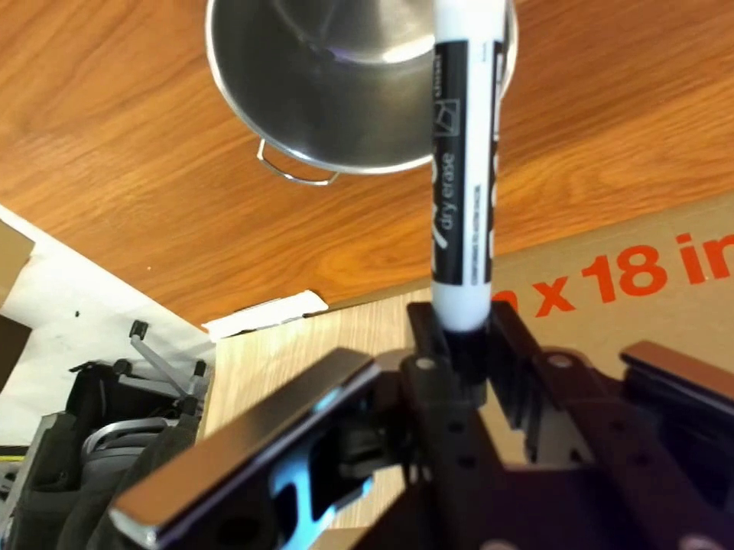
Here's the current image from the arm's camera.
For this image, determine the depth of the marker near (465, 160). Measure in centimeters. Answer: 14.4 centimeters
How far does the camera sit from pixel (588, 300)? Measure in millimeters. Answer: 311 millimeters
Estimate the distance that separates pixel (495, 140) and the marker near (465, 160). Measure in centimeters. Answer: 1.0 centimeters
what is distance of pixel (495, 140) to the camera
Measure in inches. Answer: 5.7 inches
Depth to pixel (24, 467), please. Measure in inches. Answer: 98.2 inches
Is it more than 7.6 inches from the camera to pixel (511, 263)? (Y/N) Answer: Y
